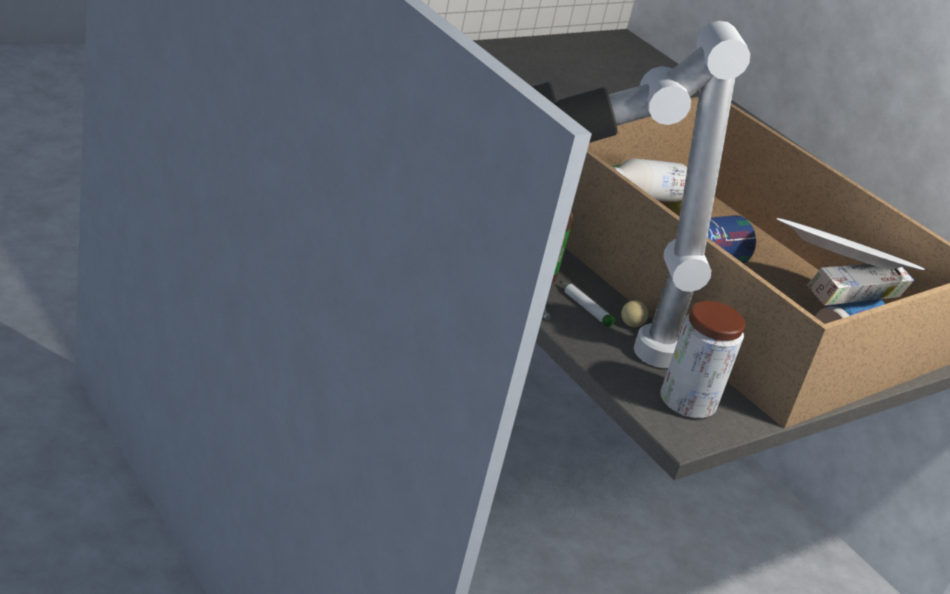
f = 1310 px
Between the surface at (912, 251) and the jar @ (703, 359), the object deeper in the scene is the surface at (912, 251).
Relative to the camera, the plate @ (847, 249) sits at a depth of 189 centimetres.
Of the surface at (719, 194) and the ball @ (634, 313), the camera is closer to the ball @ (634, 313).
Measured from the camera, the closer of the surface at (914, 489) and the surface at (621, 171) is the surface at (621, 171).
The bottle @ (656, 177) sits 209 centimetres from the camera.
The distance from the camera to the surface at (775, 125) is 267 centimetres.
